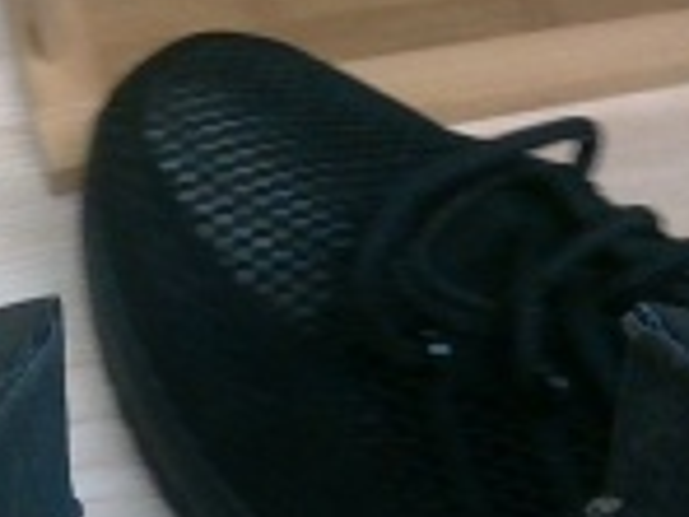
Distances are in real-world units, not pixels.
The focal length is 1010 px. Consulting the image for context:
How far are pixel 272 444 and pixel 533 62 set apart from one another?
0.16m

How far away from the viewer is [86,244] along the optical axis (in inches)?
8.94

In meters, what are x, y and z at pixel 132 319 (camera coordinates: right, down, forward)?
(-0.044, 0.013, 0.206)

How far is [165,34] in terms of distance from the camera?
0.28 meters

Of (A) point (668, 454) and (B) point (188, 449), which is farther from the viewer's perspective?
(B) point (188, 449)

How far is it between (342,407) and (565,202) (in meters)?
0.06

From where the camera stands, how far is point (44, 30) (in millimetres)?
264

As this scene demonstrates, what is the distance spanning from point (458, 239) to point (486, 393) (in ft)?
0.11

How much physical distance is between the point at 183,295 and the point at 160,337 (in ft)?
0.03

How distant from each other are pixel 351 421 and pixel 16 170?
0.405 ft

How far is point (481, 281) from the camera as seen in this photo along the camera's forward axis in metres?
0.19

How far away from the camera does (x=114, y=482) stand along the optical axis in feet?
0.70

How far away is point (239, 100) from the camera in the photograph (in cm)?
21.9

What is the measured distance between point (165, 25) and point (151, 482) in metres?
0.14

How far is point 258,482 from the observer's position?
190mm

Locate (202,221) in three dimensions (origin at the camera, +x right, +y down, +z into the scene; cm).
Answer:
(-2.9, -0.7, 20.2)

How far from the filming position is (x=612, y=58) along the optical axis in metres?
0.31

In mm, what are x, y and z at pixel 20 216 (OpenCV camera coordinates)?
(-81, -10, 248)

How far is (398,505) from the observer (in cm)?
17.9
